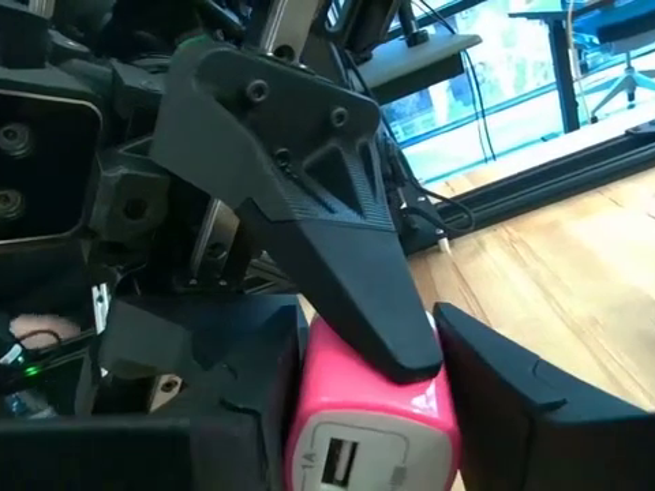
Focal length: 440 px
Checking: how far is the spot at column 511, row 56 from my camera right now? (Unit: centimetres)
309.8 cm
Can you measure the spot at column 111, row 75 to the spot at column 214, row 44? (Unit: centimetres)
4.6 cm
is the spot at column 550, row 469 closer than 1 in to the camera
no
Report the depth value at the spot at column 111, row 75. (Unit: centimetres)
12.2 cm
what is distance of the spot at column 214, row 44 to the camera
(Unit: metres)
0.095 m
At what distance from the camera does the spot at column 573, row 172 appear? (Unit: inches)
22.1 in
